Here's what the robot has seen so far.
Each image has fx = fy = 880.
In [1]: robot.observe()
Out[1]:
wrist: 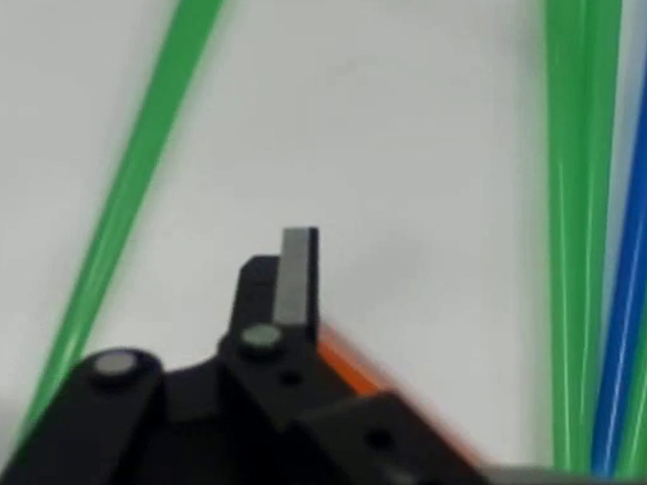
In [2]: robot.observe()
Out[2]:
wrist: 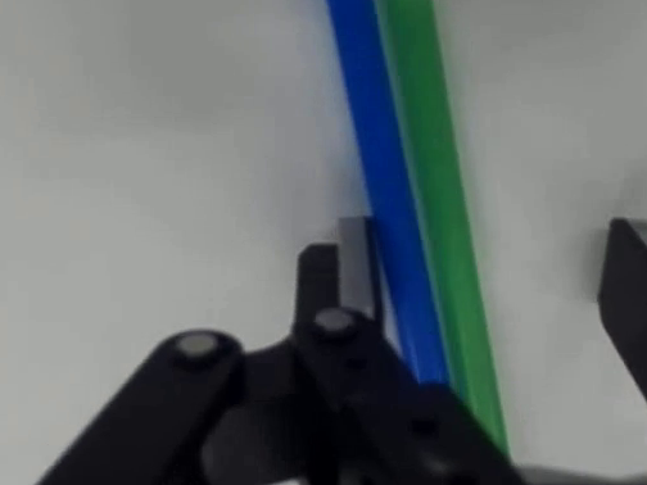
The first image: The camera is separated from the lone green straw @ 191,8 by seven inches.
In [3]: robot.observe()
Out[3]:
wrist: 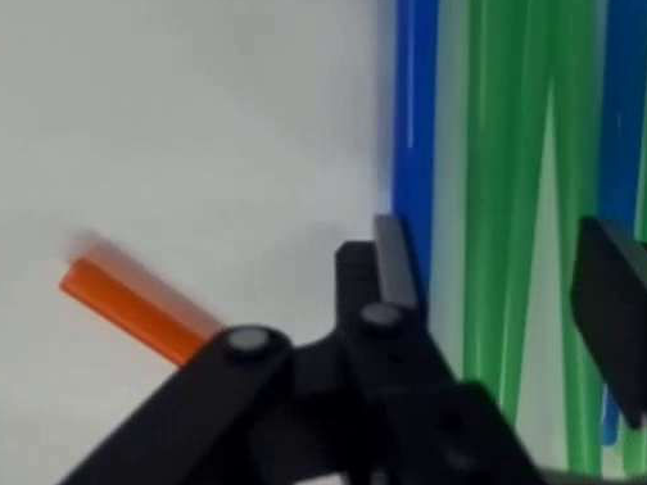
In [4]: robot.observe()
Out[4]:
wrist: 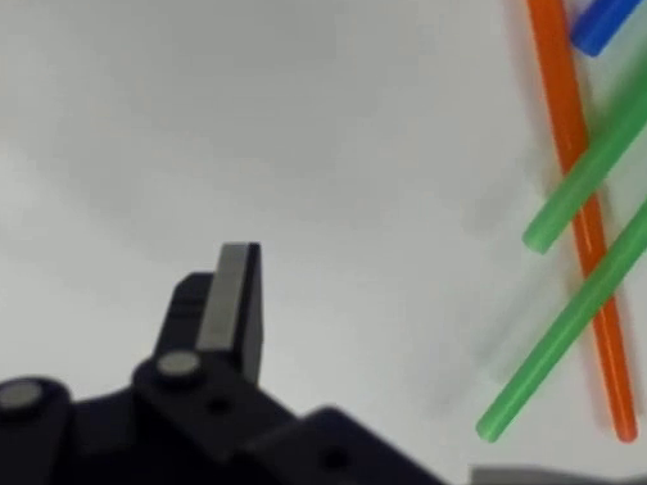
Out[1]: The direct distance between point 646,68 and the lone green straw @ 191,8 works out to four inches.
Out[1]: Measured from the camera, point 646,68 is eight inches away.
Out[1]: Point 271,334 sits five inches from the camera.
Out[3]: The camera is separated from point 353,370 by five inches.
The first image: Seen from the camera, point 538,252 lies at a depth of nine inches.
